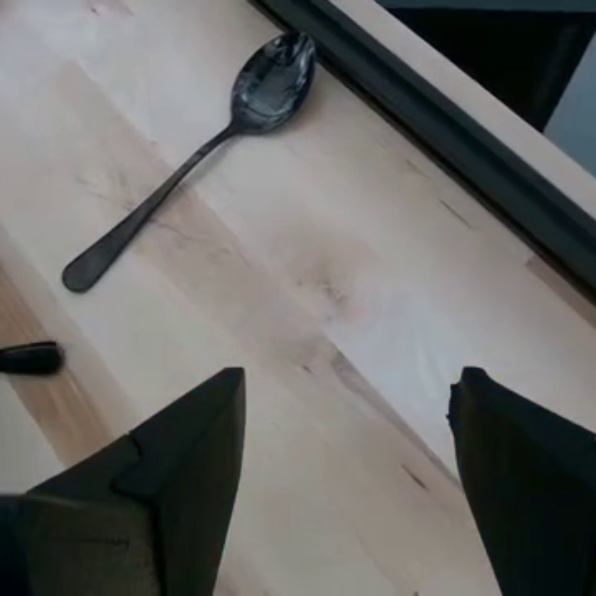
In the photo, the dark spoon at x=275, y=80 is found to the left of the gripper.
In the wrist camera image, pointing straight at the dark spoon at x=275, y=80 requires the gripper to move up.
